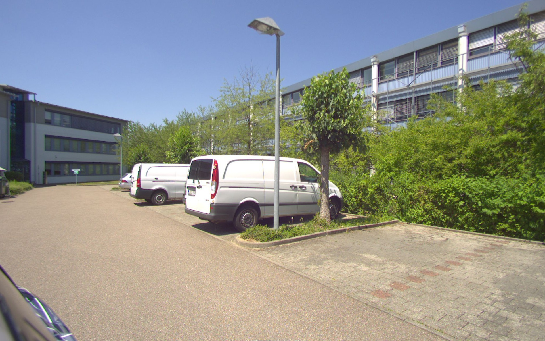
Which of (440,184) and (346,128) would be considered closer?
(346,128)

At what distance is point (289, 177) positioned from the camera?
25.5ft

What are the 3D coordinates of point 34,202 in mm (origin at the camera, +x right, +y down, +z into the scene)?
(-12792, 1735, 15490)

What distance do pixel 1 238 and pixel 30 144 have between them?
35670mm

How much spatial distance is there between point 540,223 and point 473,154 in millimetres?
2107

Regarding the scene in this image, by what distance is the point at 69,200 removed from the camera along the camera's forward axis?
51.9ft

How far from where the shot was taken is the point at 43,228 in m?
7.83

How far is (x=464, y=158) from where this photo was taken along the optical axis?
7642 mm

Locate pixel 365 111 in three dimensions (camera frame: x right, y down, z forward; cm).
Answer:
(242, -141, 705)

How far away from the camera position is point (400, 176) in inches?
388

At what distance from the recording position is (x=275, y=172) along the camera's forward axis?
746cm

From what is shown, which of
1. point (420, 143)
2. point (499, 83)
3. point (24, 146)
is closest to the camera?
point (499, 83)

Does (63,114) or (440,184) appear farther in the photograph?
(63,114)

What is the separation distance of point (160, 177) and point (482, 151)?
1182 cm

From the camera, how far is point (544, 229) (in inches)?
231

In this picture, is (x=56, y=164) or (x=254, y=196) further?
(x=56, y=164)

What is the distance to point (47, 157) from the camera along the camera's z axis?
118 ft

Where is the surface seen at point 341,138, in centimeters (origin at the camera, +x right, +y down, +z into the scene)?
(172, -72, 672)

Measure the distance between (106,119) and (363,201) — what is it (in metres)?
45.8

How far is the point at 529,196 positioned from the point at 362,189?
4384 mm

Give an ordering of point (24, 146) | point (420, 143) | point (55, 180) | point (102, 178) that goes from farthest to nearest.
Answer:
1. point (102, 178)
2. point (55, 180)
3. point (24, 146)
4. point (420, 143)

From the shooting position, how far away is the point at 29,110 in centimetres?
3407

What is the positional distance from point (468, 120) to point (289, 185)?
5.02 meters
